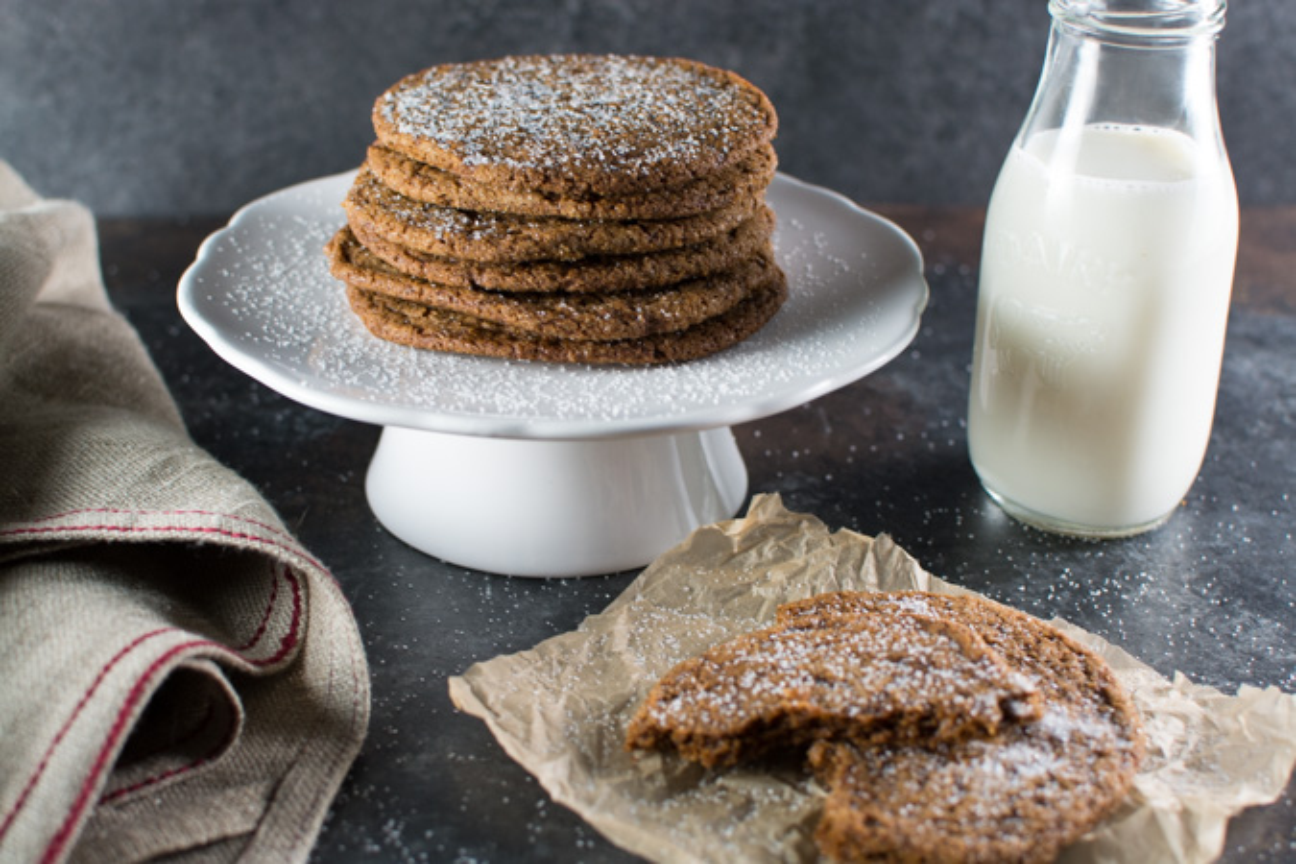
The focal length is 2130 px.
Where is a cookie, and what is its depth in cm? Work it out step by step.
Position in the image: (555, 306)
Opposite edges: (333, 271), (767, 279)
Apparent size = sqrt((767 - 333)^2 + (279 - 271)^2) = 434 px
Physical size ≈ 11.5 cm
Depth = focal length * physical size / apparent size = 2130 * 11.5 / 434 = 56.4 cm
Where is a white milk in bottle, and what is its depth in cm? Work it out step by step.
Position in the image: (1099, 325)
Opposite edges: (1076, 528), (1126, 129)
Apparent size = sqrt((1126 - 1076)^2 + (528 - 129)^2) = 402 px
Physical size ≈ 11.1 cm
Depth = focal length * physical size / apparent size = 2130 * 11.1 / 402 = 58.8 cm
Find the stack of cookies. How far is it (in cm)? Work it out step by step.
Position in the image: (565, 210)
Opposite edges: (350, 217), (765, 202)
Apparent size = sqrt((765 - 350)^2 + (217 - 202)^2) = 415 px
Physical size ≈ 11.0 cm
Depth = focal length * physical size / apparent size = 2130 * 11.0 / 415 = 56.5 cm
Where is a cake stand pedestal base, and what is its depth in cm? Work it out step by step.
Position in the image: (553, 496)
Opposite edges: (369, 500), (745, 492)
Apparent size = sqrt((745 - 369)^2 + (500 - 492)^2) = 376 px
Physical size ≈ 10.5 cm
Depth = focal length * physical size / apparent size = 2130 * 10.5 / 376 = 59.5 cm
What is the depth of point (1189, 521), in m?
0.624
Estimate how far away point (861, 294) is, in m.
0.615
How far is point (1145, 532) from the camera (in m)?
0.617
